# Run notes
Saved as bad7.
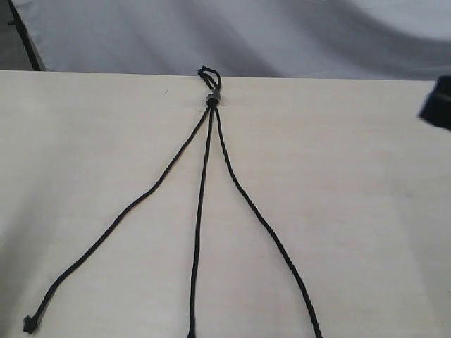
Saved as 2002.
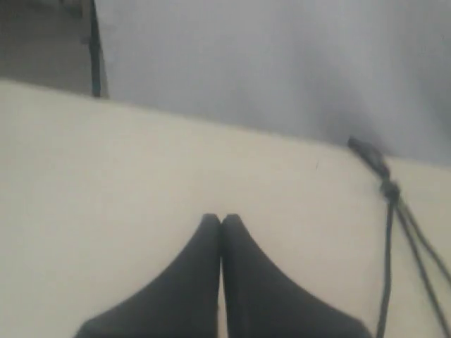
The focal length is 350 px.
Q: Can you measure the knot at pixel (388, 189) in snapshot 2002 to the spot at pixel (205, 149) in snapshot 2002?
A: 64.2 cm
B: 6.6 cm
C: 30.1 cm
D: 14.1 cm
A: C
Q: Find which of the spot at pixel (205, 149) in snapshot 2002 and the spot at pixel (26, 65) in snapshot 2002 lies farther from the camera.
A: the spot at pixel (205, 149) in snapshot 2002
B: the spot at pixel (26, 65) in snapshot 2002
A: B
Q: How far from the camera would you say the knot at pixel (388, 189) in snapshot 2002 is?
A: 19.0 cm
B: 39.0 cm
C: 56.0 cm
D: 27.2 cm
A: C
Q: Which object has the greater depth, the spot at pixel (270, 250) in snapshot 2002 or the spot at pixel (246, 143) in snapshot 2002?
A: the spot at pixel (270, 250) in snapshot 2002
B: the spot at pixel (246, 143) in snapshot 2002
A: B
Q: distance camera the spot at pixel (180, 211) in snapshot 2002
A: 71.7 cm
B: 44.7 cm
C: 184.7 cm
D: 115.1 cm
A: B
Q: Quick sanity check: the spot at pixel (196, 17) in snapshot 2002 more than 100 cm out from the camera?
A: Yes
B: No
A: B
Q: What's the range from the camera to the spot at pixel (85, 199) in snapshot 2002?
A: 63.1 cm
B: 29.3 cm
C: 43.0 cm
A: C
